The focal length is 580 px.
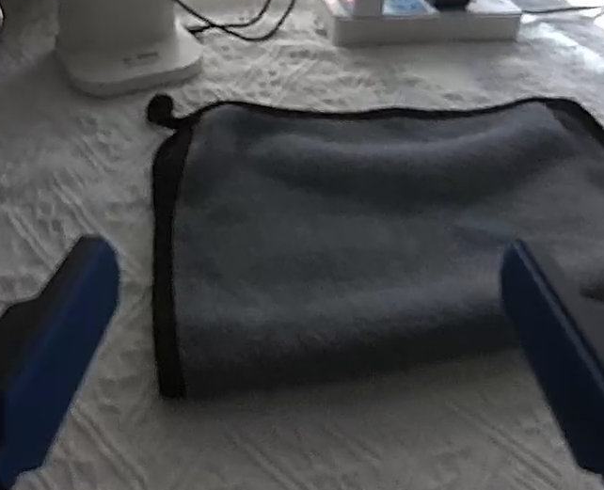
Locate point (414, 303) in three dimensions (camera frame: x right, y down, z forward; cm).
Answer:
(4.9, 2.7, 25.2)

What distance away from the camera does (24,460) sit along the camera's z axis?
74 mm

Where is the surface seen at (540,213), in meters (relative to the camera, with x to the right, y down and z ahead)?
(0.138, -0.013, 0.317)

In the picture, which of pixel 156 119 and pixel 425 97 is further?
pixel 425 97

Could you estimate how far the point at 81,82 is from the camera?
0.364 metres

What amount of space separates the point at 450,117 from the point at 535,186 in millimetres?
82

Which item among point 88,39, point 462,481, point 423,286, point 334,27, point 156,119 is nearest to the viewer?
point 462,481

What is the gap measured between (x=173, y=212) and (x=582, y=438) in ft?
0.793

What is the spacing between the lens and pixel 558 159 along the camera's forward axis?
349 millimetres

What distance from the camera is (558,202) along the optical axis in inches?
12.77

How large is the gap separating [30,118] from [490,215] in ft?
0.959

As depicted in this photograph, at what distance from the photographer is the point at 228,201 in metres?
0.302

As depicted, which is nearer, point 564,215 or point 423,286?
point 423,286

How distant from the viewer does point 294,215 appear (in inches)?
11.88

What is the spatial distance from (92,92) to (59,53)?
5.5cm

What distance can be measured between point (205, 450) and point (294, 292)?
0.272 feet

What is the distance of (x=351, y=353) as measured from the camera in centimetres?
23.6

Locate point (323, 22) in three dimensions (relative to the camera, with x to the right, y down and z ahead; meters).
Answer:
(0.018, -0.189, 0.466)

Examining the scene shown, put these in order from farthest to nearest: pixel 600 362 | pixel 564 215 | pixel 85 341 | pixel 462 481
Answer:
pixel 564 215 → pixel 462 481 → pixel 85 341 → pixel 600 362

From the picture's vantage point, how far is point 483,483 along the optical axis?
21.4cm

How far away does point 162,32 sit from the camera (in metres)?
0.407

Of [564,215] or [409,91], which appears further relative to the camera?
[409,91]

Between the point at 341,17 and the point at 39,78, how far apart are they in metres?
0.245
